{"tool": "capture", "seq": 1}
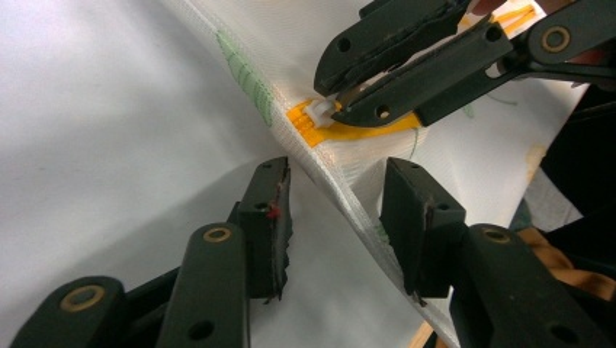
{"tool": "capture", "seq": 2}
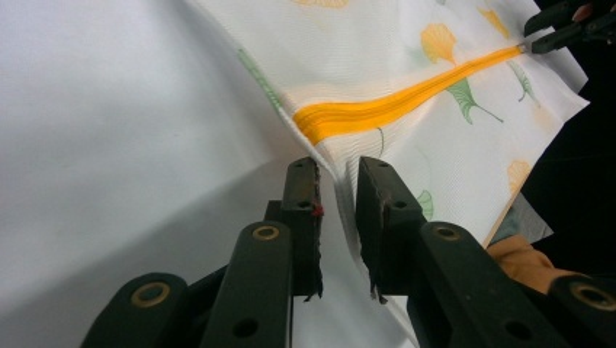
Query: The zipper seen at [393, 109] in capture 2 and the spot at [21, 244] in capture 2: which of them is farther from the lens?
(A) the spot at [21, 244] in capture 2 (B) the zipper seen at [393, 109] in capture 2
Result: (B) the zipper seen at [393, 109] in capture 2
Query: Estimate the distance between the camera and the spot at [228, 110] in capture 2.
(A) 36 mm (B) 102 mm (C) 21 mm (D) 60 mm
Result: (B) 102 mm
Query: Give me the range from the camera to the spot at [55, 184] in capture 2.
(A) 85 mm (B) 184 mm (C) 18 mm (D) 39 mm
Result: (A) 85 mm
